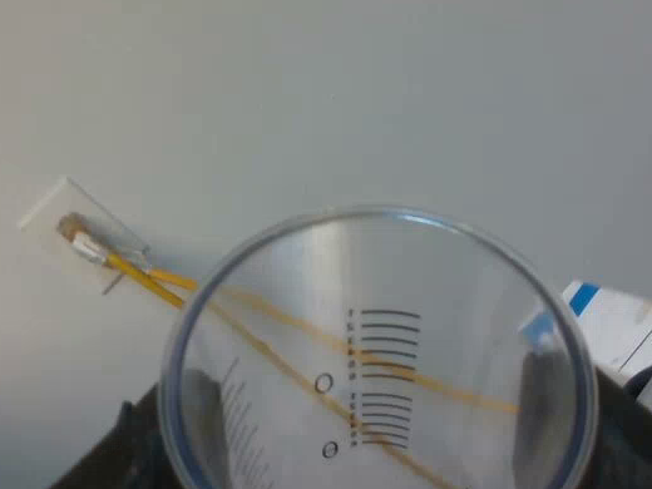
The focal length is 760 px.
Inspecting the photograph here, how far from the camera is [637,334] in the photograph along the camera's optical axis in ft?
2.17

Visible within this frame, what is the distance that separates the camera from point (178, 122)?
881 mm

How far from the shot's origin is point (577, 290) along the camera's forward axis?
29.85 inches

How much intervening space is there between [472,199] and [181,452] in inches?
33.25

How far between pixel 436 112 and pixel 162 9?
1.078ft

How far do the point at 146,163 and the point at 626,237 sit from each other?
57.7 cm

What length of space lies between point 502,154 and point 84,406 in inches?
22.59

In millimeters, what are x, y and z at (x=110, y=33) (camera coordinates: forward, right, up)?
(843, -233, 229)

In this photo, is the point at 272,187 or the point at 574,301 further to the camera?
the point at 272,187

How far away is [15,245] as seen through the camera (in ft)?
2.77

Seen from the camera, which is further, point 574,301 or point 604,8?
point 604,8

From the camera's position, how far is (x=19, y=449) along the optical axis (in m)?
0.88

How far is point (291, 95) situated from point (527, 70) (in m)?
0.28

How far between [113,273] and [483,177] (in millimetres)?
447

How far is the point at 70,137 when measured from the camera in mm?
847

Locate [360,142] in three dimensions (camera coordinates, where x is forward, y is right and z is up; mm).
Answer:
(902, 41, 121)

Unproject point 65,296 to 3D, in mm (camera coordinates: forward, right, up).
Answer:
(870, -292, -59)

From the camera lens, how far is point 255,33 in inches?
34.30

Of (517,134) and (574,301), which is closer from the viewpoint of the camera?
(574,301)

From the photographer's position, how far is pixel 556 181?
909 mm

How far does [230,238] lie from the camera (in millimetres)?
923
